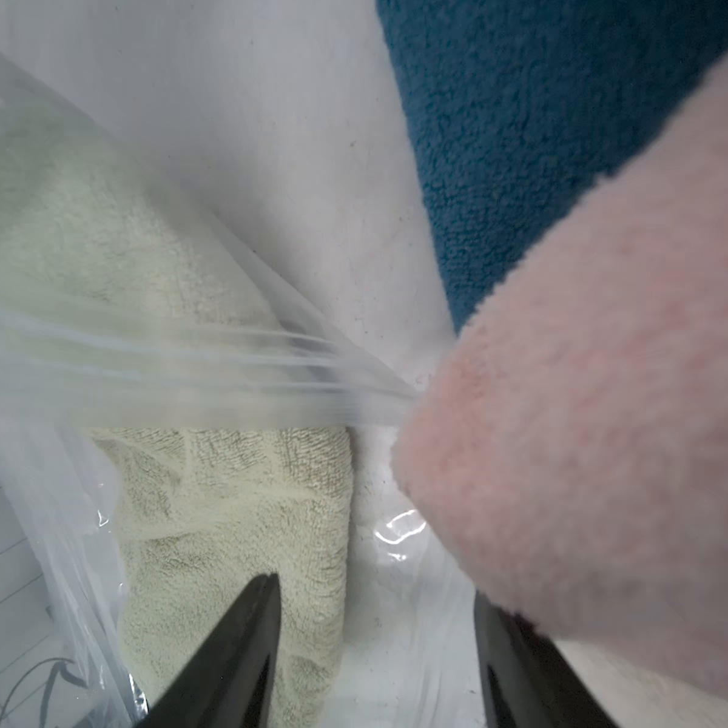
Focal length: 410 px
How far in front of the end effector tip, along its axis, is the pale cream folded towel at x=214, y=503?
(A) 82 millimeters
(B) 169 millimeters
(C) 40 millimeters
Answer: A
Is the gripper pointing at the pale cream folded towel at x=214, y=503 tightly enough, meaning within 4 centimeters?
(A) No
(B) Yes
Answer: A
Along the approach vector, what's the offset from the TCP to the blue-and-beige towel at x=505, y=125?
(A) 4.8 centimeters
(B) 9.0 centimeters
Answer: A
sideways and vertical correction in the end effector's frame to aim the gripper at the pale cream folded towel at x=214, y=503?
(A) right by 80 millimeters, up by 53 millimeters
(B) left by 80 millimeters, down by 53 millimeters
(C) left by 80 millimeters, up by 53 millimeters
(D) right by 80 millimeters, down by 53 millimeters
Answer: B
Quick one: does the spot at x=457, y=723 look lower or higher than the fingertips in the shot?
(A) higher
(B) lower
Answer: B
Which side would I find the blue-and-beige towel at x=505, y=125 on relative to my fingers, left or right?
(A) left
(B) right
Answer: B
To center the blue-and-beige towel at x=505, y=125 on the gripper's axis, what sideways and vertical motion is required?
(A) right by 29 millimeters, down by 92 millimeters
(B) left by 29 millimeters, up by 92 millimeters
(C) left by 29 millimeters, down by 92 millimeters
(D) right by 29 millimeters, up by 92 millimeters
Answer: D
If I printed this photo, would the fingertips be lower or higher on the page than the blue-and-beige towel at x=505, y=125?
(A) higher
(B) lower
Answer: B
